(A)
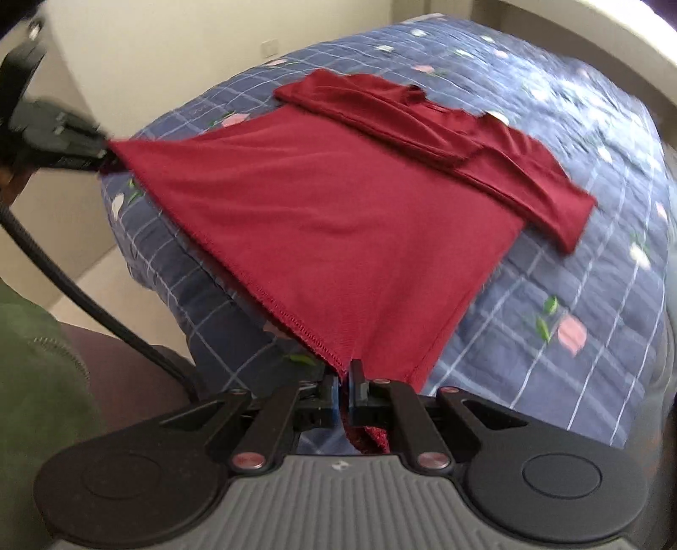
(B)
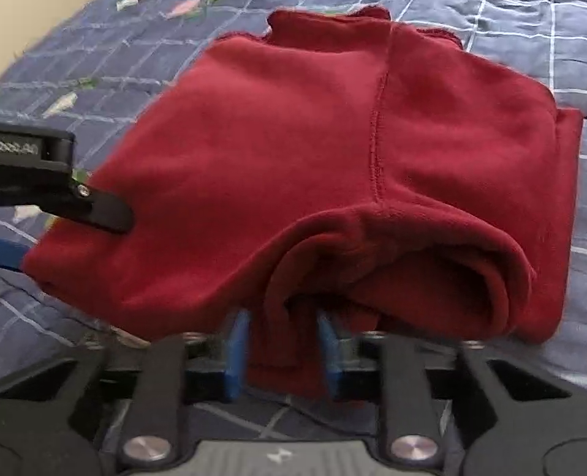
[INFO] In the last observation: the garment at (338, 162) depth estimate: 20cm.
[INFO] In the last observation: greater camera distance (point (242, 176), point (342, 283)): Point (242, 176).
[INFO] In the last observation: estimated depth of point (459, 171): 18cm.
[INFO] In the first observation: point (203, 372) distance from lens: 26cm.
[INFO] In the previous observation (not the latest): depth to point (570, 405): 23cm.
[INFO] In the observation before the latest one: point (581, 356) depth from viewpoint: 25cm.
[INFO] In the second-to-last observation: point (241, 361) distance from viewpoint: 26cm.
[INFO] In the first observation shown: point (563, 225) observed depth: 31cm.
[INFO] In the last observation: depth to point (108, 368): 8cm.
